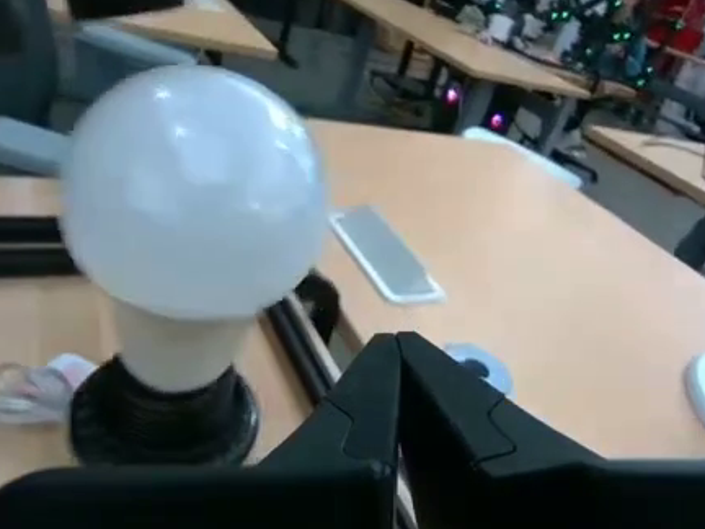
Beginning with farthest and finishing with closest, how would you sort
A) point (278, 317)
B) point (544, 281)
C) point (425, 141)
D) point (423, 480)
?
point (425, 141) → point (544, 281) → point (278, 317) → point (423, 480)

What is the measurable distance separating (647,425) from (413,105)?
3325 mm

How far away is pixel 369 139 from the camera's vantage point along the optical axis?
1073mm

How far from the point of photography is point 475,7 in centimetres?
309.9

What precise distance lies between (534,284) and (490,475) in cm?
71.6

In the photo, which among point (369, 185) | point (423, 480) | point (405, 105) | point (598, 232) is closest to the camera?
point (423, 480)

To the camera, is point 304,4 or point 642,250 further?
point 304,4

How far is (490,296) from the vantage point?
2.204 feet

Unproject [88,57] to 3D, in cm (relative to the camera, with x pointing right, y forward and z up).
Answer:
(-65.8, 132.6, 51.6)

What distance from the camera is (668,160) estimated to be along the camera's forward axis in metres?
1.415

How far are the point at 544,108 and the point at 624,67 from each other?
527mm

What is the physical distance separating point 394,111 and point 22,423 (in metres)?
3.453

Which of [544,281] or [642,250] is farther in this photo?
[642,250]

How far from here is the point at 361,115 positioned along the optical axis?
11.072 feet

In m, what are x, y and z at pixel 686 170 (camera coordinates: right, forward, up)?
(0.874, 1.375, 0.246)

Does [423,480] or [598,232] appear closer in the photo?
[423,480]

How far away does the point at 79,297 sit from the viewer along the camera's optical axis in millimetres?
480

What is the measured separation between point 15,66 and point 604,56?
3.027 metres

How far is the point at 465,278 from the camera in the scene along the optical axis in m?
0.696

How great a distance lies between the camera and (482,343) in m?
0.580

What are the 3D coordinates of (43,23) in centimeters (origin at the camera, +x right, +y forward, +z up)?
(-61.3, 105.1, 47.8)

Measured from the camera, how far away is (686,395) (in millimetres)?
604

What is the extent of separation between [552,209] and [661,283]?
9.56 inches
